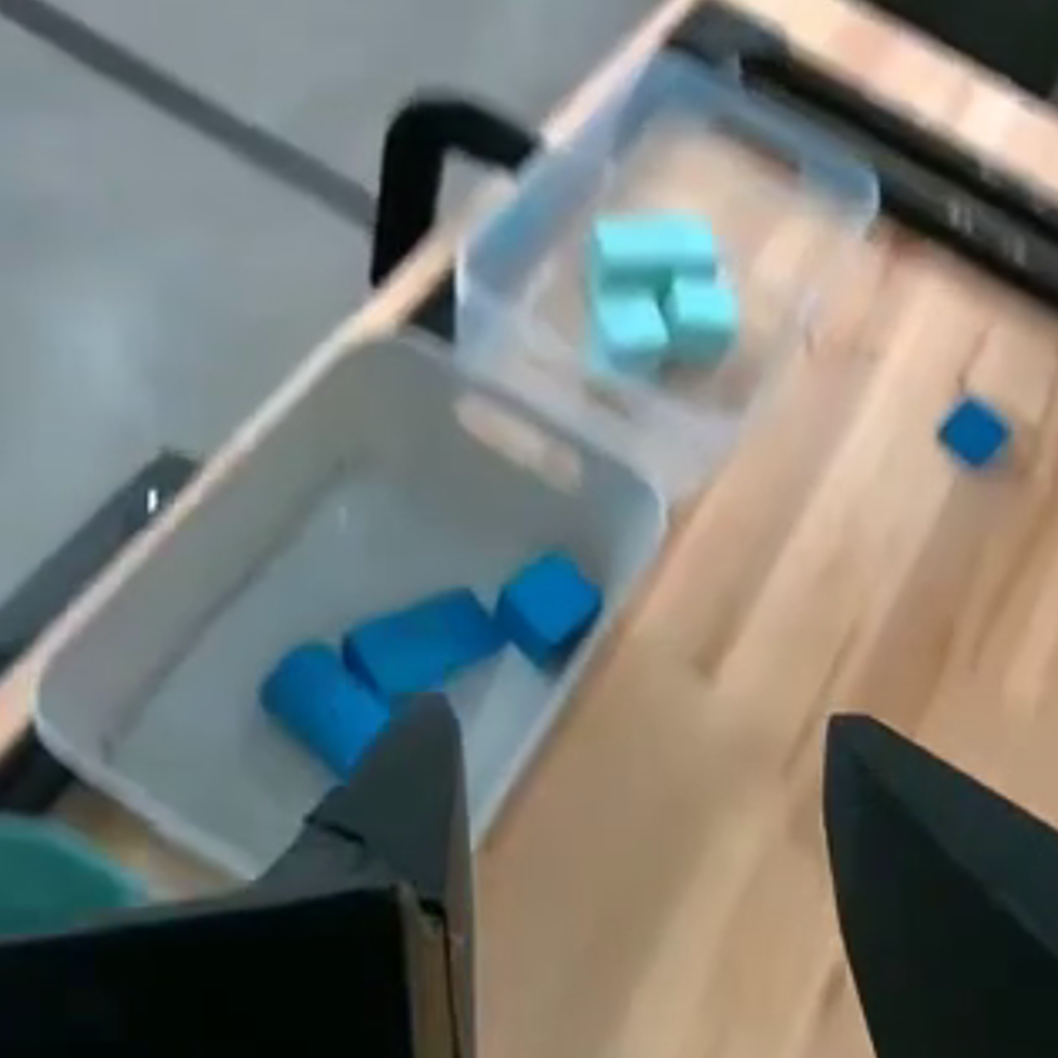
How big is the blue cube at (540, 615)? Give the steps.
Actual size ≈ 3.8 cm
Edge pixels: (515, 641), (584, 572)
Apparent size = sqrt((584 - 515)^2 + (641 - 572)^2) = 98 px
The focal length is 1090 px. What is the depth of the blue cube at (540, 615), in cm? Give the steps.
Distance from the camera = focal length * actual size / apparent size = 1090 * 3.8 / 98 = 42.3 cm
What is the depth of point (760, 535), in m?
0.506
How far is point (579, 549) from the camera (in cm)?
44.5
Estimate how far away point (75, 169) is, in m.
1.554
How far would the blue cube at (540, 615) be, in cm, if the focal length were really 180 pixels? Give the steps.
Distance from the camera = focal length * actual size / apparent size = 180 * 3.8 / 98 = 7.0 cm
